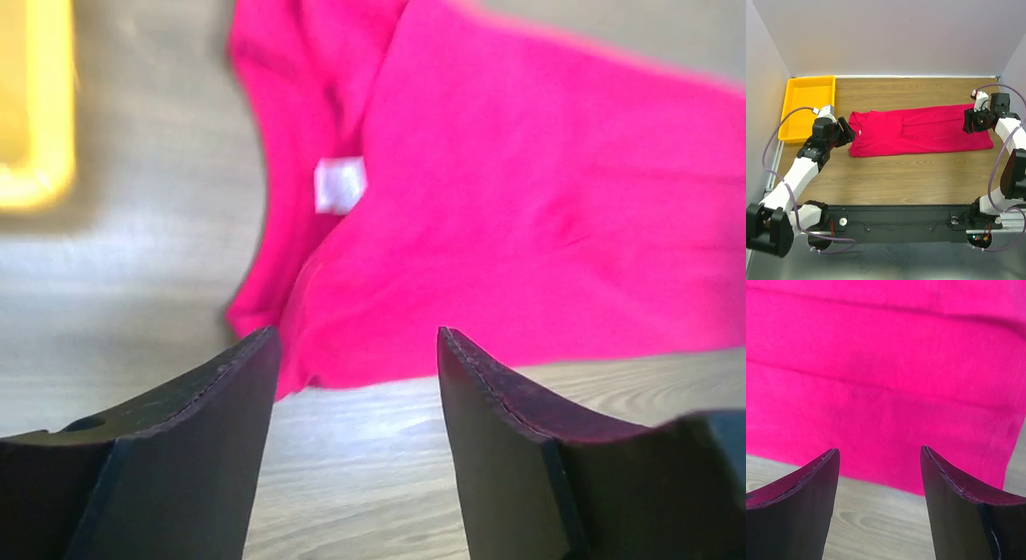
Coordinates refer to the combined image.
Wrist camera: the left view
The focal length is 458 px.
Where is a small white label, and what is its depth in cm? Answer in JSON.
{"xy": [339, 184], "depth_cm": 25.7}
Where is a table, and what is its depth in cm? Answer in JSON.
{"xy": [373, 466], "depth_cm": 28.3}
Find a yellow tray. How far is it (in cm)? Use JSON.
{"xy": [35, 105], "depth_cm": 15.6}
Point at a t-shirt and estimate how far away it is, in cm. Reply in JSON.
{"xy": [525, 199], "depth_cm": 32.7}
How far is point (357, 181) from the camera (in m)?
0.258
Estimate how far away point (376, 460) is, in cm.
28.4
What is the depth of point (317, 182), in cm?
26.1
